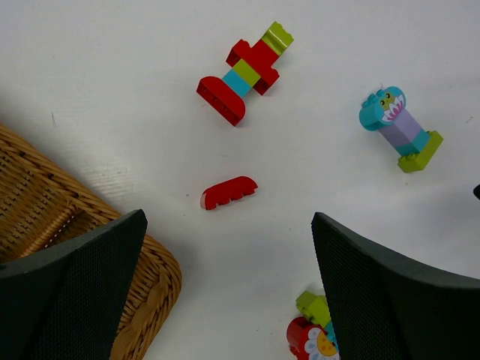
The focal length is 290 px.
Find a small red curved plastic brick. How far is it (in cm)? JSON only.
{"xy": [241, 187], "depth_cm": 32.7}
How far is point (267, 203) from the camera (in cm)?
36.3
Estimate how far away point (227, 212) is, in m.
0.348
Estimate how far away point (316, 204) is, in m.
0.382
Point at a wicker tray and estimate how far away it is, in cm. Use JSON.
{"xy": [47, 209], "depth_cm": 29.0}
